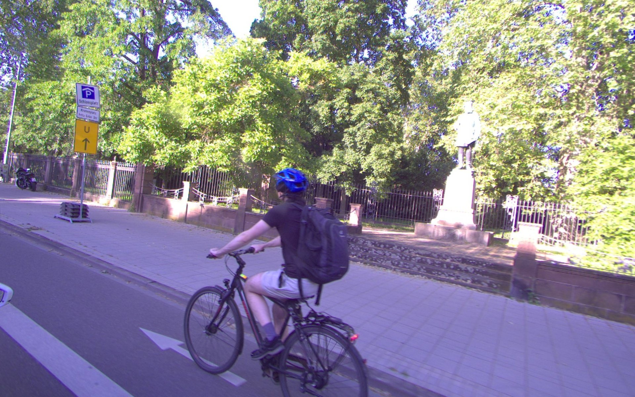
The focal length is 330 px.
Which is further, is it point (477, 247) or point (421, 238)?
point (421, 238)

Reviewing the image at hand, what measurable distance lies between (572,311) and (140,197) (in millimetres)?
14567

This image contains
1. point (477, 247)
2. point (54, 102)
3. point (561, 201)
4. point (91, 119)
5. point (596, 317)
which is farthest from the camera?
point (561, 201)

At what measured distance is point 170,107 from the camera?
11.3 m

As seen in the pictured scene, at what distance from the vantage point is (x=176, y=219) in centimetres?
1241

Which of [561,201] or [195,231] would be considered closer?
[195,231]

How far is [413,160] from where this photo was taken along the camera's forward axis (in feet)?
186

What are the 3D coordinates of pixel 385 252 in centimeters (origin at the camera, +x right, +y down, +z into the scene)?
(177, 116, 870)

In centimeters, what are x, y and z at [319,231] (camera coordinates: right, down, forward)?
(1, 15, 212)

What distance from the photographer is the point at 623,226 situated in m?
7.71

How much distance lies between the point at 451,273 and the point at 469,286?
1.73ft

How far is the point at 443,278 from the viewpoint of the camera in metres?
7.52

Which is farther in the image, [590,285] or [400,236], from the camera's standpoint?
[400,236]

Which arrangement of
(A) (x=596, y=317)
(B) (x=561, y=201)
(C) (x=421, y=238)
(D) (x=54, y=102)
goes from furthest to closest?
(B) (x=561, y=201)
(D) (x=54, y=102)
(C) (x=421, y=238)
(A) (x=596, y=317)

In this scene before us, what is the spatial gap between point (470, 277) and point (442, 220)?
6171mm

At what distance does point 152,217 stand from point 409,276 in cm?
1013

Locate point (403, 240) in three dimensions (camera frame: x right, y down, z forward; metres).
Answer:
(2.80, 1.05, 10.85)

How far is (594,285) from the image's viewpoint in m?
5.89

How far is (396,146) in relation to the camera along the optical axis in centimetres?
2352

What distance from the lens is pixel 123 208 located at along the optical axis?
47.6 feet

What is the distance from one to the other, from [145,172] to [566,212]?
68.8 feet

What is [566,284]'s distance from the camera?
6093mm

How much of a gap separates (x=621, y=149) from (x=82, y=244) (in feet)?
42.4
